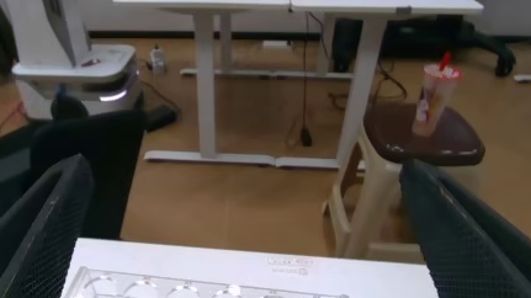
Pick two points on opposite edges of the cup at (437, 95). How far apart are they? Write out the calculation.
True size ≈ 17.5 cm
Edge pixels: (430, 134), (443, 69)
Size in the image = sqrt((443 - 430)^2 + (134 - 69)^2) = 66 px
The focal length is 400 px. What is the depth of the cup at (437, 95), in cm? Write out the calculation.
Distance = focal length * true size / size in the image = 400 * 17.5 / 66 = 106.1 cm
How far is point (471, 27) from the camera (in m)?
2.638
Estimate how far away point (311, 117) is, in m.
2.125
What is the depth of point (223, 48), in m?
2.432
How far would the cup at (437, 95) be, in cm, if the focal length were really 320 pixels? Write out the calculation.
Distance = focal length * true size / size in the image = 320 * 17.5 / 66 = 84.8 cm
